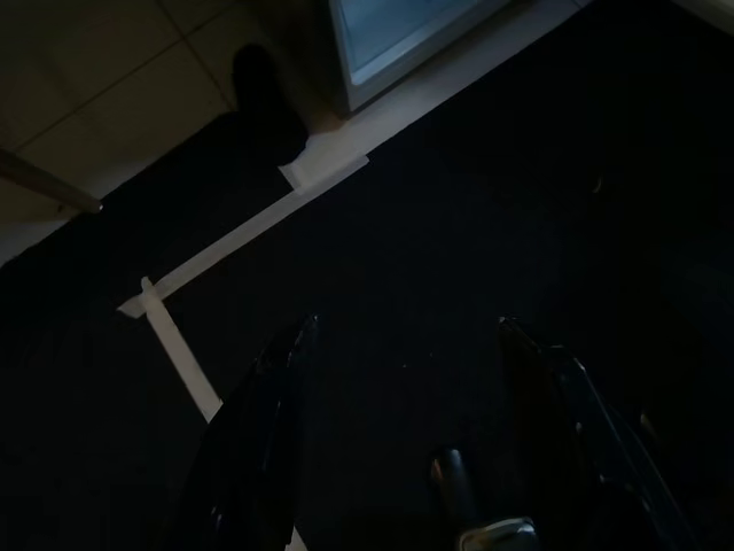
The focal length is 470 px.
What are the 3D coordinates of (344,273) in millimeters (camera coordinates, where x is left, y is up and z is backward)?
(41, -2, -725)

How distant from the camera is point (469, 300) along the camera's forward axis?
2.313 feet

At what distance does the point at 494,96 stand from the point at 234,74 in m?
0.438

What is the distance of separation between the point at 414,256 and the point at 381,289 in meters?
0.073

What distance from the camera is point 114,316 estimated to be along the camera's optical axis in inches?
29.27

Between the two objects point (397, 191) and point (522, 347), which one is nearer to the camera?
point (522, 347)

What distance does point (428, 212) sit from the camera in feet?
2.408

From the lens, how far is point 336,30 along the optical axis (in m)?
0.569

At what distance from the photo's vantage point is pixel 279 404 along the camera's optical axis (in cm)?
7.8

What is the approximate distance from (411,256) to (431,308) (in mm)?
86

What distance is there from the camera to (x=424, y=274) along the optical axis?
716mm

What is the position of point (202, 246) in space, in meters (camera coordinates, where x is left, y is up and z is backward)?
(0.273, 0.042, -0.753)

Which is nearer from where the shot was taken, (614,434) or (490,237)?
(614,434)

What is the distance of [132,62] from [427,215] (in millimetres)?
604

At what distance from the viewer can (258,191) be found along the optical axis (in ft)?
2.507

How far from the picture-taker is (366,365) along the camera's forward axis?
2.288ft

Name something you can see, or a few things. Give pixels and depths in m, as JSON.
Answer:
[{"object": "mat", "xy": [460, 229], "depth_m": 0.726}]

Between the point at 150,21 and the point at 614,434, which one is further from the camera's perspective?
the point at 150,21
